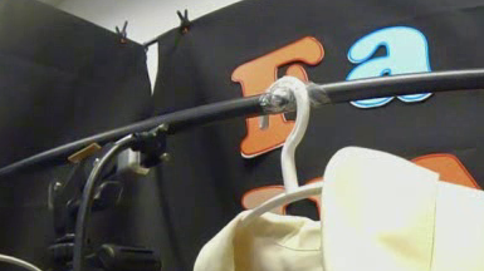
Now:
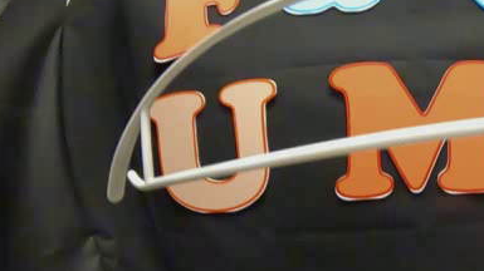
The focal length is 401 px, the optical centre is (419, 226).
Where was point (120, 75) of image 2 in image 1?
[214, 168]
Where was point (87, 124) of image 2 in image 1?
[189, 213]
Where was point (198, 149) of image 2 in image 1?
hidden
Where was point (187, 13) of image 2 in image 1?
hidden
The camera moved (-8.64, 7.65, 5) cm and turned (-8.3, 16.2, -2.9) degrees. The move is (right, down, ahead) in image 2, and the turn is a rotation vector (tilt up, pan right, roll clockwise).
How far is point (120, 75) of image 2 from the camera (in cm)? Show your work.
Match in image 1: (214, 168)
Lens distortion: too large to triangulate
Depth by eye ≈ 75.0 cm
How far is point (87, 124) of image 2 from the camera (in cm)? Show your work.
Match in image 1: (189, 213)
Lens distortion: too large to triangulate
Depth by eye ≈ 70.2 cm
